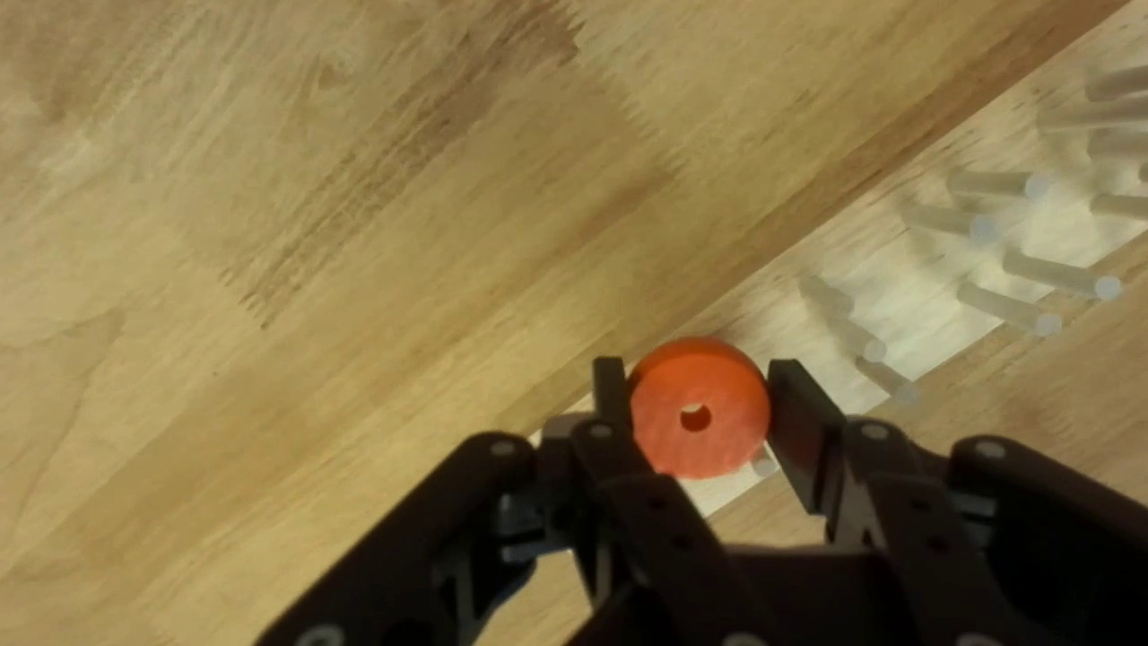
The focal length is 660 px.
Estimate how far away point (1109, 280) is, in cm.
14.8
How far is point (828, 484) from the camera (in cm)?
13.2
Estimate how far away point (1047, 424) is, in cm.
20.2
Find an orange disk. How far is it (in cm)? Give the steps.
Location: (700, 391)
Endpoints: (697, 337), (703, 480)
Size in the image = √((703 - 697)² + (480 - 337)²) = 143 px
True size ≈ 3.5 cm
Distance = focal length · true size / size in the image = 660 · 3.5 / 143 = 16.2 cm
